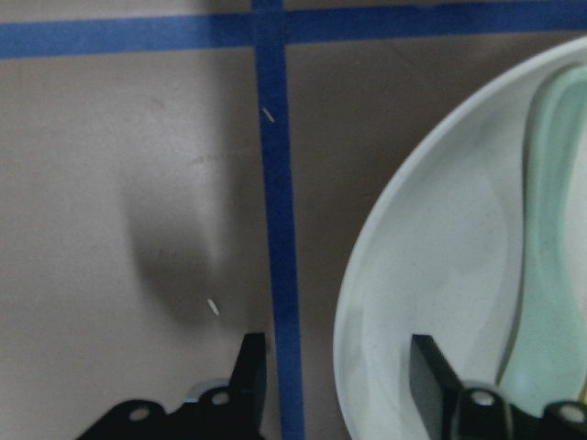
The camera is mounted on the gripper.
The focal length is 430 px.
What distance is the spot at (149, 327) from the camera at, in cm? 16.4 cm
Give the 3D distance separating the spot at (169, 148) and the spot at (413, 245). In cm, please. 9.7 cm
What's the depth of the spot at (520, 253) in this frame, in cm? 17.2 cm
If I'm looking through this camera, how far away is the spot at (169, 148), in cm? 14.6 cm
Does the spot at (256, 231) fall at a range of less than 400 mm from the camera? Yep
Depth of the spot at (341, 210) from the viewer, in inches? 6.3 in
